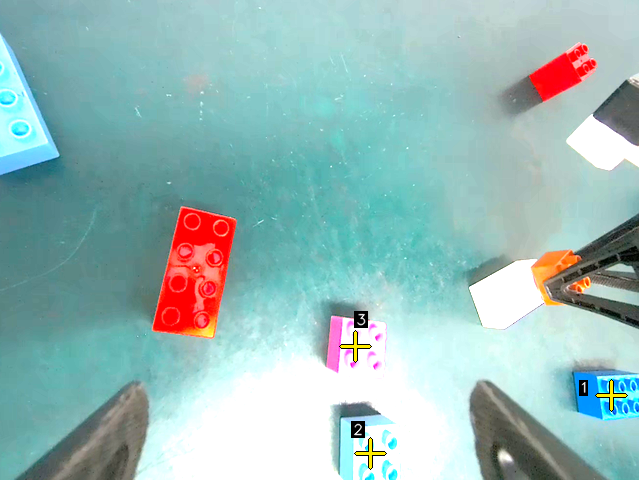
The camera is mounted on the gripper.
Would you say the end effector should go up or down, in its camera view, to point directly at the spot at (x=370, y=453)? down
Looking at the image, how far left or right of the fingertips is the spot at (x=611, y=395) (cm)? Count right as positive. +25.6
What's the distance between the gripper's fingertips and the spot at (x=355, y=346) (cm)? 11.1
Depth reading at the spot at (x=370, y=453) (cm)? 19.2
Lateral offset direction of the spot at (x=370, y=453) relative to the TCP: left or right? right
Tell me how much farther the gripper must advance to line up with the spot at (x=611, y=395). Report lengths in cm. 12.2
